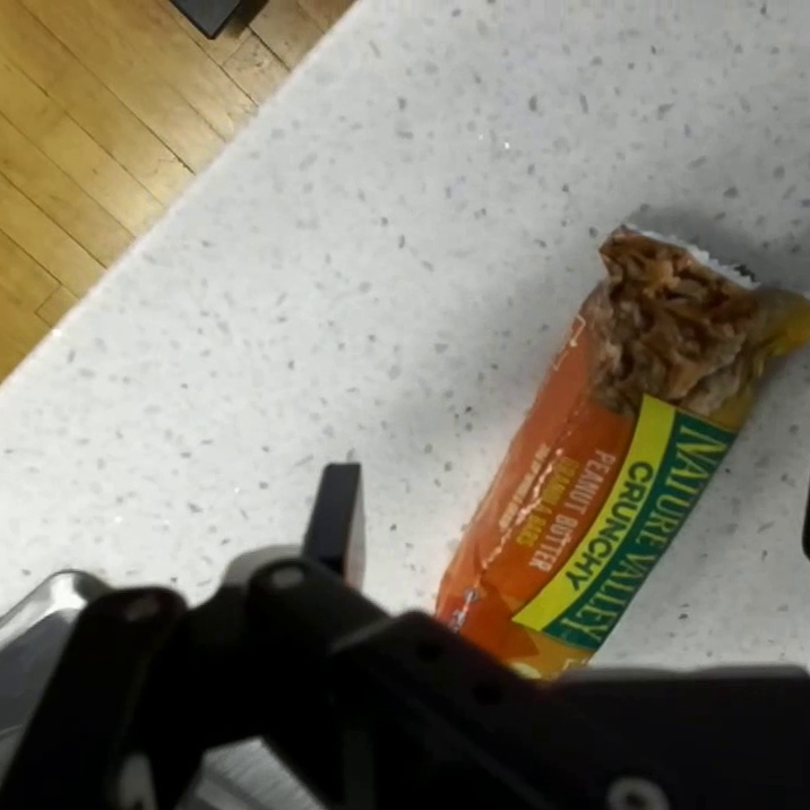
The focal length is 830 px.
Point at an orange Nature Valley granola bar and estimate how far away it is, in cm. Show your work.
Position in the image: (646, 394)
Edges: (538, 395), (692, 505)
Apparent size = sqrt((692 - 538)**2 + (505 - 395)**2) = 189 px
Real size ~ 4.3 cm
Distance from the camera = focal length * real size / apparent size = 830 * 4.3 / 189 = 18.9 cm
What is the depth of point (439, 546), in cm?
22.1
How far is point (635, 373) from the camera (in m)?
0.176
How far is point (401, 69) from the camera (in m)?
0.176
